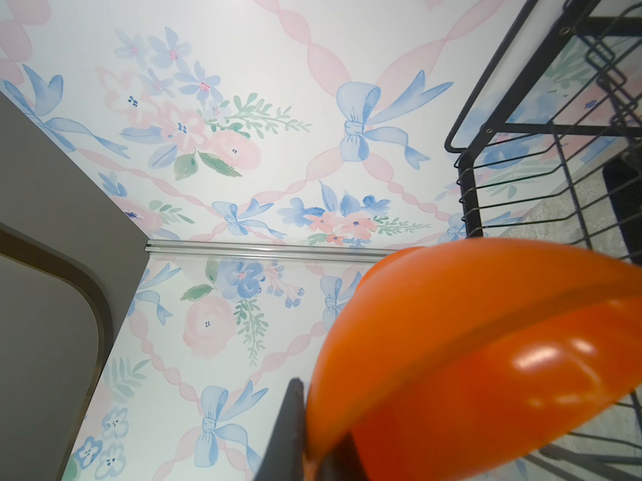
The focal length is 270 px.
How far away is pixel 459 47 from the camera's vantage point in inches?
12.92

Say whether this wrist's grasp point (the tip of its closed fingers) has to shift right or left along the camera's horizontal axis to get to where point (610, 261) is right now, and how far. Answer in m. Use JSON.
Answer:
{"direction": "right", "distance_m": 0.069}

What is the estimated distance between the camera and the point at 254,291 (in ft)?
2.441

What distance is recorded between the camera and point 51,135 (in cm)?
47.6

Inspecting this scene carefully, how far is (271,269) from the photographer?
77.6 centimetres

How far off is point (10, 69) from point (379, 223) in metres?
0.689

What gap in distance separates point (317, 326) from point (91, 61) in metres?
0.640

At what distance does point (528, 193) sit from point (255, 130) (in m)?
0.525

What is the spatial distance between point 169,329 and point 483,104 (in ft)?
2.612

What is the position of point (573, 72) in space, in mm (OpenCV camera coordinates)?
(311, -194, 346)

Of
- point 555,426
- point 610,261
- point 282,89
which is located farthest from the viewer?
point 282,89

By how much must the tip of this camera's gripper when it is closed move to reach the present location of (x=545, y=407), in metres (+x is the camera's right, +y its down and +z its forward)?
(0.093, 0.011, 0.015)

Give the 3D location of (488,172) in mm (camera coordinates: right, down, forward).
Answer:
(300, -115, 498)

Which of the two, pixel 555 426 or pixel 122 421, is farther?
pixel 122 421

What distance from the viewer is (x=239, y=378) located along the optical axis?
0.636 metres

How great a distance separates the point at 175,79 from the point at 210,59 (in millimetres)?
67

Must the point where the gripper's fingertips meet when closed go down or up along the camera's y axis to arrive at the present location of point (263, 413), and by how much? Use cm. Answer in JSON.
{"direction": "down", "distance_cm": 31.5}

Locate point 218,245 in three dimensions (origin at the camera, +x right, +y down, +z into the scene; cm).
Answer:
(-30.3, 1.3, 77.9)

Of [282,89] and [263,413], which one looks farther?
[263,413]

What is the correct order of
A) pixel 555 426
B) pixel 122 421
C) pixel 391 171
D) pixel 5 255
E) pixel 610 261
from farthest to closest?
pixel 5 255
pixel 122 421
pixel 391 171
pixel 555 426
pixel 610 261

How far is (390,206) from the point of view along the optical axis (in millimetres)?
603

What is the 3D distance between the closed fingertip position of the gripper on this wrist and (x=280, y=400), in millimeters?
609

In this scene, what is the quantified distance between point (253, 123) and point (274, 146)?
0.052 meters

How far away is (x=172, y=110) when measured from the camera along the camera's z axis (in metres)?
0.423

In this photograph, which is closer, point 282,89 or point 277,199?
point 282,89

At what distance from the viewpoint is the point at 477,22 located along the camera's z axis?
30.6 cm

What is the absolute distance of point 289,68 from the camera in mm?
359
